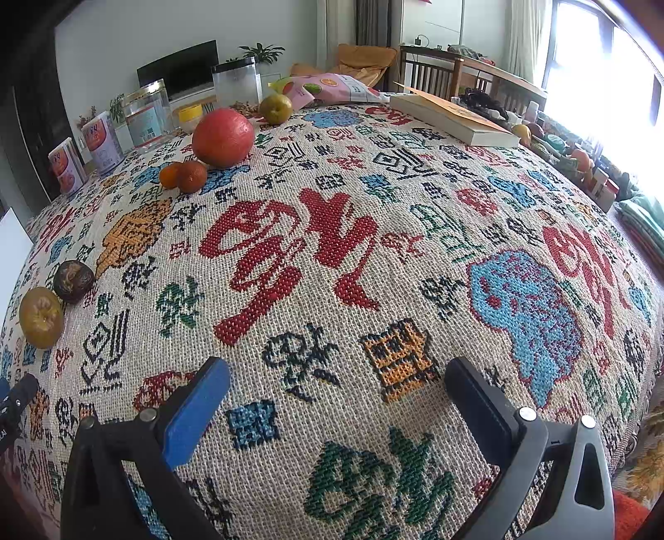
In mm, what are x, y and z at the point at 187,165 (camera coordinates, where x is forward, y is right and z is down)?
(189, -137, -111)

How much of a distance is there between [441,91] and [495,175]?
1.842 metres

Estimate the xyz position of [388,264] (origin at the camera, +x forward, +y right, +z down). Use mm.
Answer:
(146, 31, -12)

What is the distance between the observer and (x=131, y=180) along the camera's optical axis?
0.250m

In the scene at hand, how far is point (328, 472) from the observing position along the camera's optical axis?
3.28 inches

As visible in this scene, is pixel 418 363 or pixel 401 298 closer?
pixel 418 363

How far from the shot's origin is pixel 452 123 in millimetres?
283

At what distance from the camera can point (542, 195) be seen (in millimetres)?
214

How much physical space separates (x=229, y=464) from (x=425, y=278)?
0.138 metres

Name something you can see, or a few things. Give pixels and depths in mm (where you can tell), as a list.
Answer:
- book [452,118]: 280 mm
- snack bag [332,89]: 344 mm
- pear [40,316]
- red-orange fruit [223,137]: 195 mm

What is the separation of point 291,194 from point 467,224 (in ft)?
0.457

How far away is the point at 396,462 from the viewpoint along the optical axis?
8.4 centimetres

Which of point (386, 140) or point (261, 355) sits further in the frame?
point (386, 140)

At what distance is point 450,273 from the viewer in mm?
141

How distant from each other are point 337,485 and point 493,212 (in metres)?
0.219

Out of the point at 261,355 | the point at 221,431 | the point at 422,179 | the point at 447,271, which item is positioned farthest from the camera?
the point at 422,179

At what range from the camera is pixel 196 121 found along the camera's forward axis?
0.336 m

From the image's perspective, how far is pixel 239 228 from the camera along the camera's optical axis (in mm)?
170
